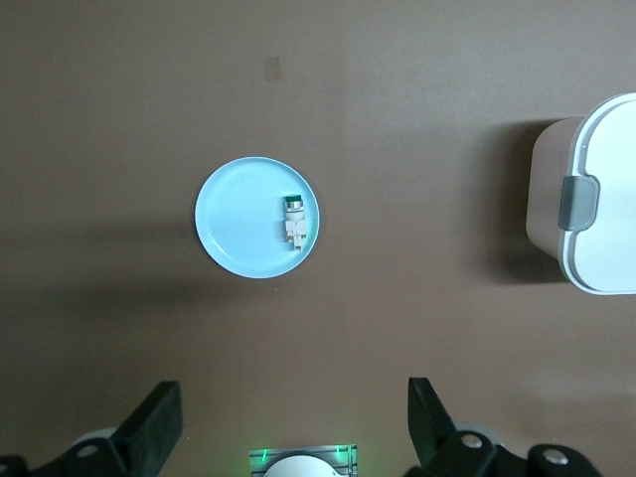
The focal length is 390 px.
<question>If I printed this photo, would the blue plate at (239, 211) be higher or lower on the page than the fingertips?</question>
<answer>higher</answer>
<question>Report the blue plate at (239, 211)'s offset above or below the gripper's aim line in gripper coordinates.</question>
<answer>7.3 centimeters up</answer>
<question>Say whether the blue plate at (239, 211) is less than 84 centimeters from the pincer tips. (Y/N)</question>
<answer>Y</answer>
